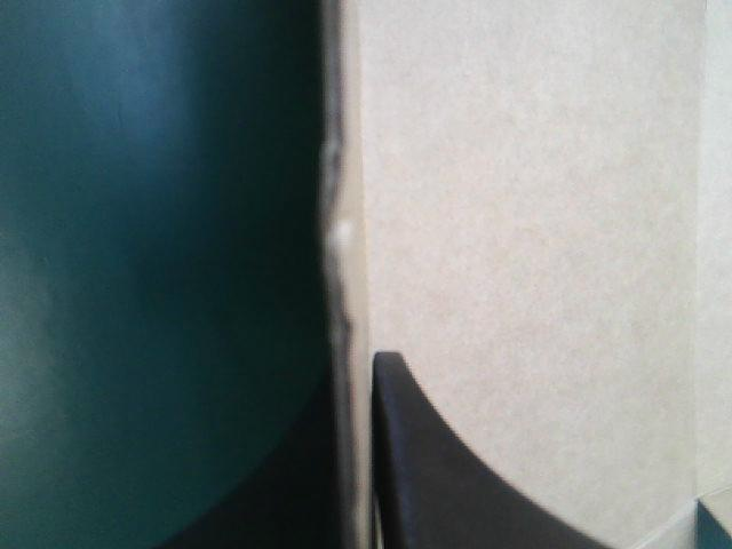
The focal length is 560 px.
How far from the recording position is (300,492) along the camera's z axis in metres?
0.069

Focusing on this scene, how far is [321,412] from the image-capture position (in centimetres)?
9.1

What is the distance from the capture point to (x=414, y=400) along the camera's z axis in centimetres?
9.5

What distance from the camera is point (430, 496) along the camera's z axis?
0.068 m

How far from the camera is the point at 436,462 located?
0.077 metres
